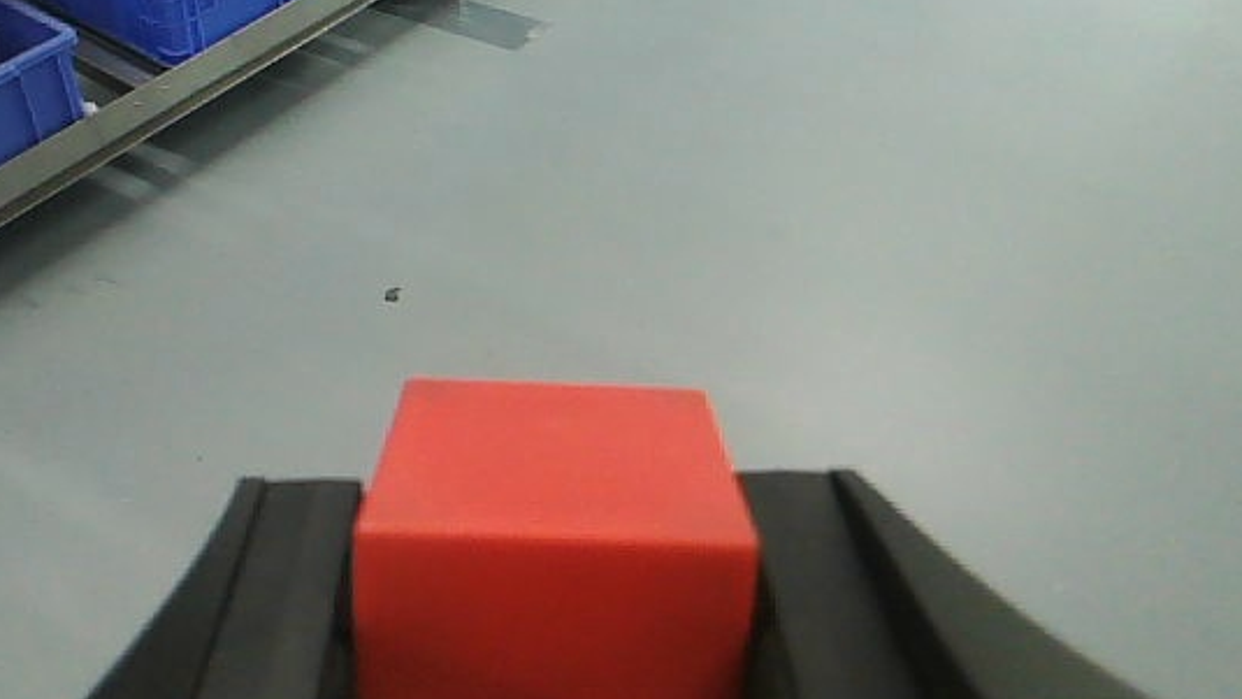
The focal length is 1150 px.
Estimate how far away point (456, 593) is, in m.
0.099
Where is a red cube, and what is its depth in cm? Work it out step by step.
Location: (555, 558)
Edges: (356, 608), (751, 608)
Size in the image = 751 - 356 = 395 px
Real size ≈ 3.4 cm
Depth = focal length × real size / size in the image = 1150 × 3.4 / 395 = 9.9 cm
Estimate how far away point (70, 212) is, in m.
2.037
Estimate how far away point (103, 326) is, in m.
1.786
